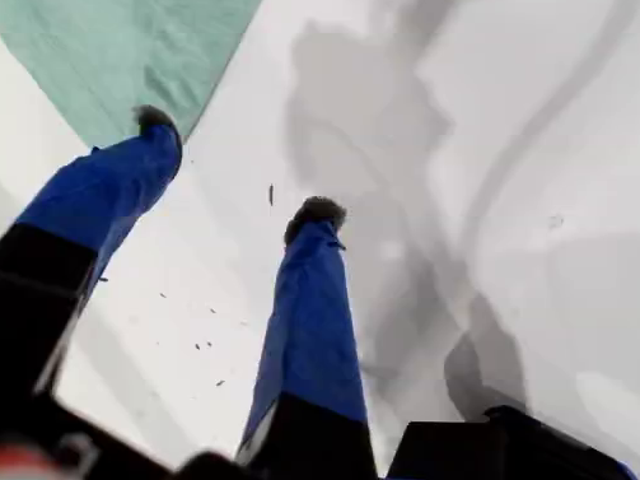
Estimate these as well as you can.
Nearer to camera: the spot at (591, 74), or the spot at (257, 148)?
spot at (591, 74)
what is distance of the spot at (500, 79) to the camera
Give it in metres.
0.269
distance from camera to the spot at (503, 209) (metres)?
0.282
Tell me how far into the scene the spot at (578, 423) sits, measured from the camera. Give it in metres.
0.293
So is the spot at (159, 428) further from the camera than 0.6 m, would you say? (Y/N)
N
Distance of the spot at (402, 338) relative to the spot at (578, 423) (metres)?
0.087
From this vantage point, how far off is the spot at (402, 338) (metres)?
0.316
